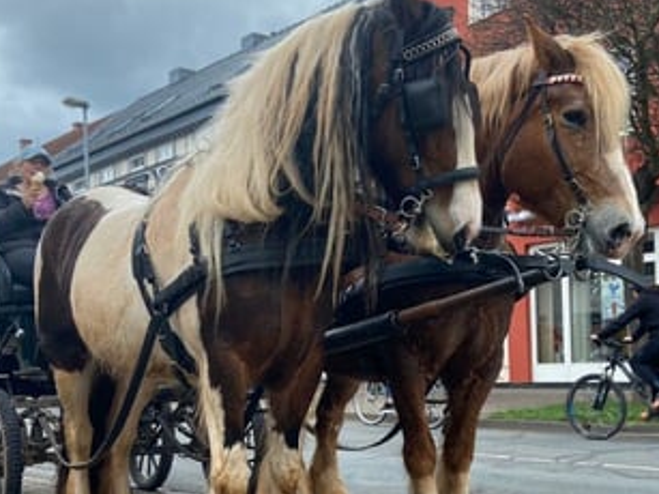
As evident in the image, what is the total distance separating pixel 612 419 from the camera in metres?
12.1

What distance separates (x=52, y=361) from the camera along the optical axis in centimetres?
511

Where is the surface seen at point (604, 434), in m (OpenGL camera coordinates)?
(3.35, -2.31, -11.76)

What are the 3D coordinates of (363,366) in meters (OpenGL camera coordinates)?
(0.16, -0.56, -4.47)

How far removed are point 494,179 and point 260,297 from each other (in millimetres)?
1269

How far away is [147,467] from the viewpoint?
332 inches

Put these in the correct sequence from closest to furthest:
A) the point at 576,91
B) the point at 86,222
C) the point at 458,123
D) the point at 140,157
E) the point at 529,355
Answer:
1. the point at 458,123
2. the point at 576,91
3. the point at 86,222
4. the point at 529,355
5. the point at 140,157

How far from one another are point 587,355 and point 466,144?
663 inches

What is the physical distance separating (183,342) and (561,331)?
1699cm

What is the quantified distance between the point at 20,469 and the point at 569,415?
8.66 metres

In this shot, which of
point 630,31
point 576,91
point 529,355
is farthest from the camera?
point 529,355

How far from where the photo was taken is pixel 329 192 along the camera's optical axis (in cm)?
334

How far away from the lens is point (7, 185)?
669 centimetres

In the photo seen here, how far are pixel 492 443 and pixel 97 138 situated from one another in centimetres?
3070

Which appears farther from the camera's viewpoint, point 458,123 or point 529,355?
point 529,355

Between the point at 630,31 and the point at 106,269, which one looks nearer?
the point at 106,269

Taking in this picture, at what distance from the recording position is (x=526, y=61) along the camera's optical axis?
13.5 ft

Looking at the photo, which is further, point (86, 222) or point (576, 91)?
point (86, 222)

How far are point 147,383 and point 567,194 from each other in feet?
6.95

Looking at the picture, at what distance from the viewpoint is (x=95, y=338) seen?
15.0ft

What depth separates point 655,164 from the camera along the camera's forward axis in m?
13.6

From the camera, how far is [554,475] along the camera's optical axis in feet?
27.0

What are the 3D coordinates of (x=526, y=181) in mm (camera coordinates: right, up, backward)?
(801, 255, -4029)
